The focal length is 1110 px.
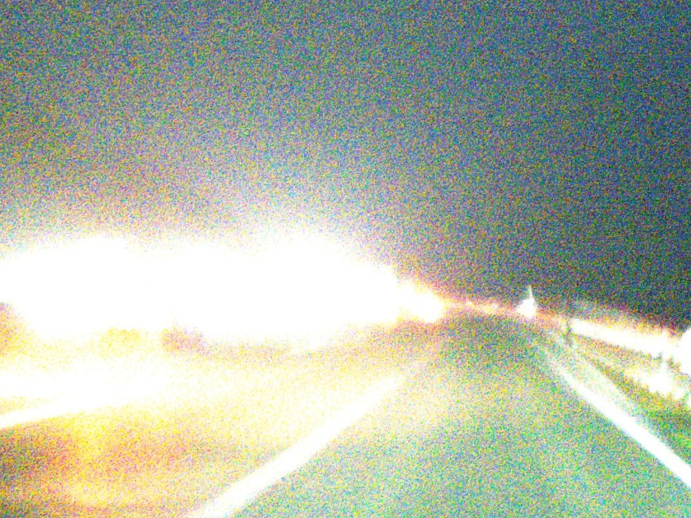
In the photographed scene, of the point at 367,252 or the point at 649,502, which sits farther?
the point at 367,252

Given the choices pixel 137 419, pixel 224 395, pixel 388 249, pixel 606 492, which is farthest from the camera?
pixel 388 249

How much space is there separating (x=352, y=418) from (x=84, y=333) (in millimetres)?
12322

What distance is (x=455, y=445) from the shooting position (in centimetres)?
1155

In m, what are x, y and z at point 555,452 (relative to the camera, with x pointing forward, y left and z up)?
(11.29, -2.17, -1.92)

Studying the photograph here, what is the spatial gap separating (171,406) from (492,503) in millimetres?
8350

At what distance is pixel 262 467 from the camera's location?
33.1ft

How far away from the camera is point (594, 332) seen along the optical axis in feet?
114

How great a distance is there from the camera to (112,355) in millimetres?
25056

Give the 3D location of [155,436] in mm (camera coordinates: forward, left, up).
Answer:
(11959, 1985, -1781)

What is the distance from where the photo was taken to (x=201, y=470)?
32.5ft

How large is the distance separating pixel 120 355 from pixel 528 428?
45.8ft

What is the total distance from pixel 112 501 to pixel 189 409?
693 cm

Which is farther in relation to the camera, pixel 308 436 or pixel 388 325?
pixel 388 325

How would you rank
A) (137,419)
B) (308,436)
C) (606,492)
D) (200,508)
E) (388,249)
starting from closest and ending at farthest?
1. (200,508)
2. (606,492)
3. (308,436)
4. (137,419)
5. (388,249)

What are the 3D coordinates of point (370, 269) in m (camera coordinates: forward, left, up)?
(78.52, -1.73, -0.70)

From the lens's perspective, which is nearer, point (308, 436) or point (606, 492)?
point (606, 492)

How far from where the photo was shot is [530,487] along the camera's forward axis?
30.2 ft

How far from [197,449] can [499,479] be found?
10.6 ft

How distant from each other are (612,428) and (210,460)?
213 inches

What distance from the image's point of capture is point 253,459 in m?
10.5

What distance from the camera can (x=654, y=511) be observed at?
8.03 meters

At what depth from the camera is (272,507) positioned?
813 centimetres
